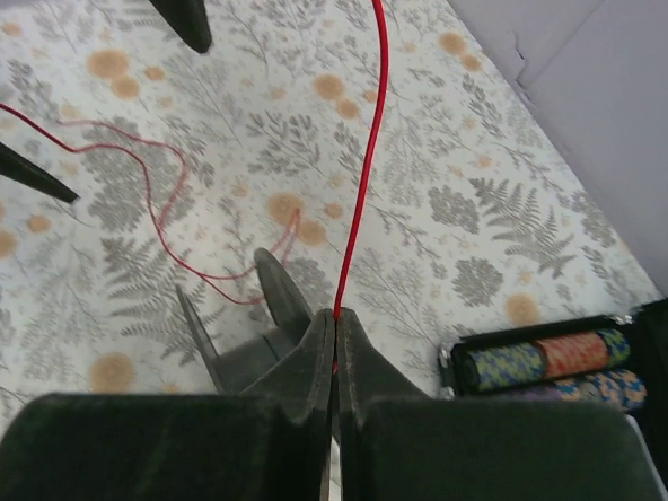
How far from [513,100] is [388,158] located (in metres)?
0.213

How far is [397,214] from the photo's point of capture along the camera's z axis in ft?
1.685

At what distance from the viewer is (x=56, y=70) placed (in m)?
0.520

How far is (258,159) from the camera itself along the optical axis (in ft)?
1.685

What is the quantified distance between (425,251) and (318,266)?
124mm

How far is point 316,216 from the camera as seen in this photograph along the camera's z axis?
0.498 m

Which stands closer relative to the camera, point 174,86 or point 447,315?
point 447,315

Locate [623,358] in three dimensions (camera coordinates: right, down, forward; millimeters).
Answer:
(296, 110, 441)

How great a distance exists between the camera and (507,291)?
0.497m

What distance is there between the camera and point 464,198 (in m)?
0.535

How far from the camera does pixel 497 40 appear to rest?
0.618 metres

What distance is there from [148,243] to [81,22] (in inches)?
12.27

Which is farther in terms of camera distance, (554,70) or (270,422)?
(554,70)

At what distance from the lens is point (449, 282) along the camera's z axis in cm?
49.1

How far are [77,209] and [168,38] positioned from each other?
0.249 metres

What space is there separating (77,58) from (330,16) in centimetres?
32.4

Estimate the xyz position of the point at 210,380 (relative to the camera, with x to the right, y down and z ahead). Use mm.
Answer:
(-117, 124, 418)

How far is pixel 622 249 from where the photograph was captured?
1.776 ft

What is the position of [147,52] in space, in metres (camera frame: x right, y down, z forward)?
(-0.228, -0.242, 0.547)

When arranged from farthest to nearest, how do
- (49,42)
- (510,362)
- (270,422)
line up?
(49,42) > (510,362) > (270,422)

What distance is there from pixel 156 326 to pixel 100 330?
5.0cm

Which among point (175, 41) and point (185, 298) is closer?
point (185, 298)

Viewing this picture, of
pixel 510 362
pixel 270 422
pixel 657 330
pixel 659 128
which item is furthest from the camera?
pixel 659 128
